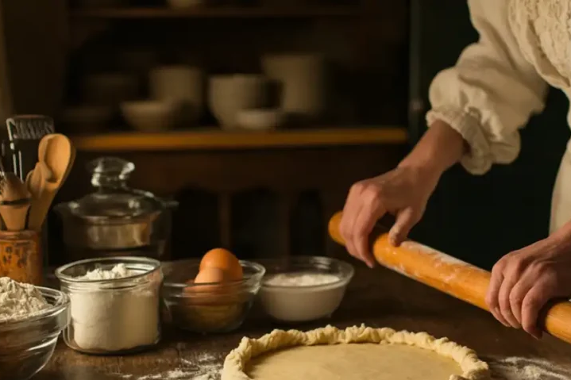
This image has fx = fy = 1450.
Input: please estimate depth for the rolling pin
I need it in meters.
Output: 1.66
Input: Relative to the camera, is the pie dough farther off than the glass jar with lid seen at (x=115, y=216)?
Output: no
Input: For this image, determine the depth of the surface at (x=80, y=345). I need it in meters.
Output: 1.79
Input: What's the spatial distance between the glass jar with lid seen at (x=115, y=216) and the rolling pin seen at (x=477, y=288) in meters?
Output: 0.57
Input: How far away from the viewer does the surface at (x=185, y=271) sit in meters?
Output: 2.02
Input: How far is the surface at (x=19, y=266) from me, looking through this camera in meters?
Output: 1.83
